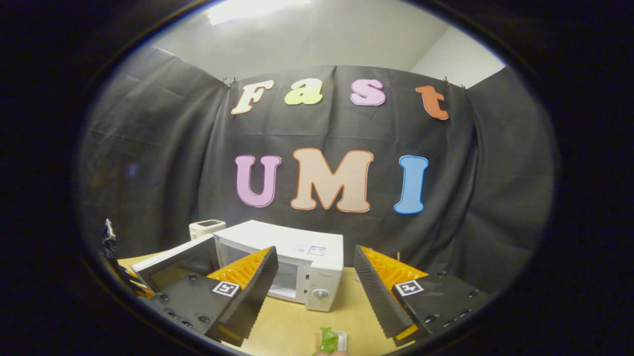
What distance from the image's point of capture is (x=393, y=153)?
0.68m

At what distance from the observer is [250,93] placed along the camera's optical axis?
844 millimetres

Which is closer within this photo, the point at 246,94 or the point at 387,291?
the point at 387,291

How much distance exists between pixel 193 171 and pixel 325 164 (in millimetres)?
821

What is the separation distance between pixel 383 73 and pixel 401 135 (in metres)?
0.49

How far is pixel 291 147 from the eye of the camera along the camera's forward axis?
768 millimetres

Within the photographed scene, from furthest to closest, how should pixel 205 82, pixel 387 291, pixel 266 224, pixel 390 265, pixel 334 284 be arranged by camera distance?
pixel 205 82 > pixel 266 224 > pixel 334 284 > pixel 390 265 > pixel 387 291

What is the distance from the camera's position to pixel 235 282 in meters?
0.07

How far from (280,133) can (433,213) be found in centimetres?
91.8

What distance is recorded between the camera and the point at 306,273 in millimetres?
370

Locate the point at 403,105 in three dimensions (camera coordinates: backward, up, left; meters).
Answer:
(-0.671, 0.464, -0.457)

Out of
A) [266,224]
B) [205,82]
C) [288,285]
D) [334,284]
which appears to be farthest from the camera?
[205,82]

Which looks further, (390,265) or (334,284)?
(334,284)

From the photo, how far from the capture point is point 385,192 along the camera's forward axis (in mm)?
686

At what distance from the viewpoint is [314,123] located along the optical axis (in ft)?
2.47

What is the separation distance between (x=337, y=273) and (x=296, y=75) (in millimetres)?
1142

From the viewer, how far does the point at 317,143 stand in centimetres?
74.6

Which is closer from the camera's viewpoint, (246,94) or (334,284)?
(334,284)

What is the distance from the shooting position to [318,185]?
2.415 feet

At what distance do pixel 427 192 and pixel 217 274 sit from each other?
835 mm

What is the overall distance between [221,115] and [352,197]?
1.02 meters

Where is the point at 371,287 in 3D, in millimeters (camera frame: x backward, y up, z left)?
(-86, -87, -39)

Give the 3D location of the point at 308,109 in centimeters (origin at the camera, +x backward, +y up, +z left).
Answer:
(-76.3, 43.2, 4.8)
